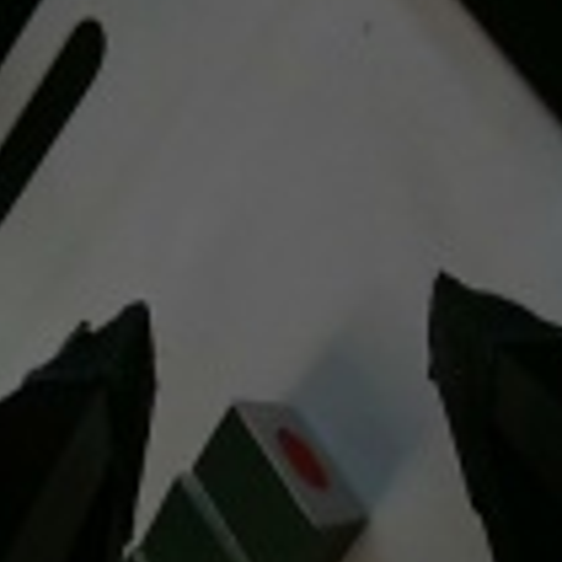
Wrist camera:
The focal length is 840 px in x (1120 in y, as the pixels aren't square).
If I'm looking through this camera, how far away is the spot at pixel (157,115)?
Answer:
~29.2cm.
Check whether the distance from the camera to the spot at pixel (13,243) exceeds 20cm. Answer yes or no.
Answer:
Yes.
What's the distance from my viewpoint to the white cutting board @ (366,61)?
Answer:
~26.0cm.
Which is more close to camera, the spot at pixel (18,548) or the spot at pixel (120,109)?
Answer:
The spot at pixel (18,548).
